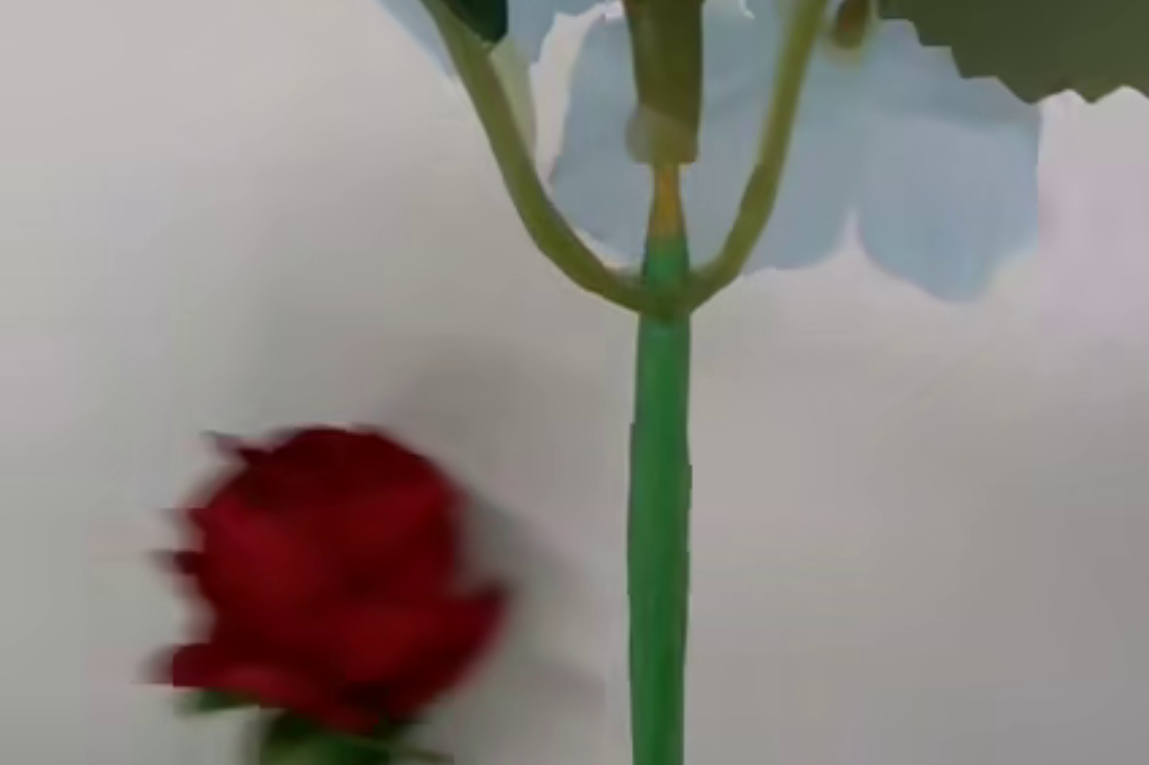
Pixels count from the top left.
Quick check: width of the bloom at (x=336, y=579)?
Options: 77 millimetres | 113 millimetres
77 millimetres
